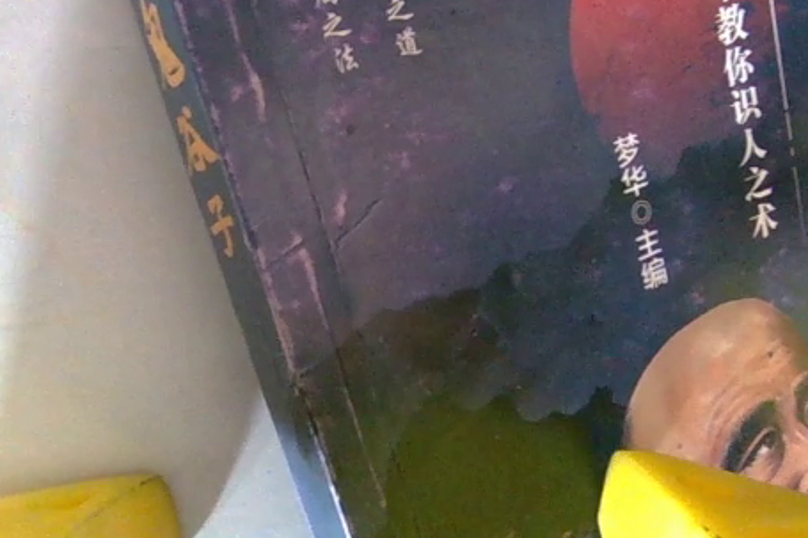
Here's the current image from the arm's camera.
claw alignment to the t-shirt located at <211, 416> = Not visible
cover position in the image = <506, 157>
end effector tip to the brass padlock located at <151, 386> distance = Not in frame
